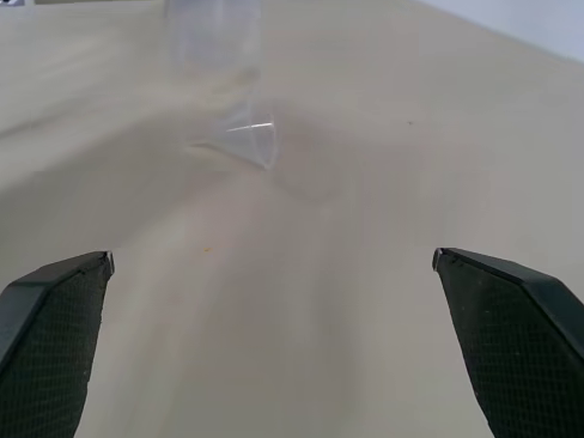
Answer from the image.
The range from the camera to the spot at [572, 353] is 6.5 cm.
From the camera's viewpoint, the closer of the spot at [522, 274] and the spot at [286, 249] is the spot at [522, 274].
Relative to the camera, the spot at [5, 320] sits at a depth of 6.3 cm.
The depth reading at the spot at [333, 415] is 17.0 cm.
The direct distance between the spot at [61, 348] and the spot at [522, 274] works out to 7.4 cm.
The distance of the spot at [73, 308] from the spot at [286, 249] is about 17.2 cm.
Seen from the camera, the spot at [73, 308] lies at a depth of 7.8 cm.
